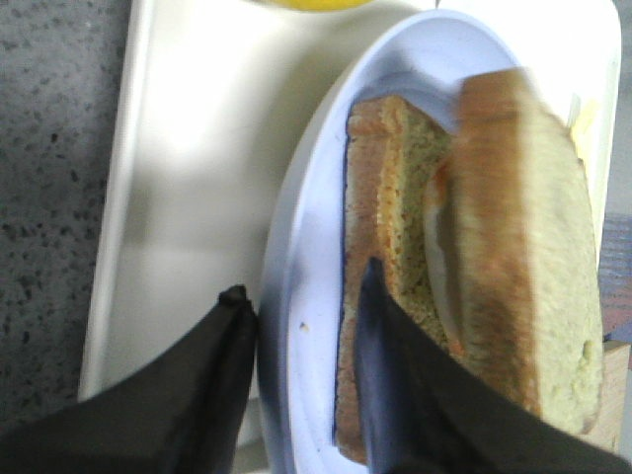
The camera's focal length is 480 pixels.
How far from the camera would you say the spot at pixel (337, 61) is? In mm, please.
About 185 millimetres.
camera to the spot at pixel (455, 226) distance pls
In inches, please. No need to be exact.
6 inches from the camera.
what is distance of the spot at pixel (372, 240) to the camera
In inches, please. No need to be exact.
Roughly 6 inches.
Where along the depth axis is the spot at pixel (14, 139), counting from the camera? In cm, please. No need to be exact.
Its depth is about 11 centimetres.
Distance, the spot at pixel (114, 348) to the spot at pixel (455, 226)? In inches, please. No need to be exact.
Straight line: 4 inches.
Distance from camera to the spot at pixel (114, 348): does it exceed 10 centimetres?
Yes
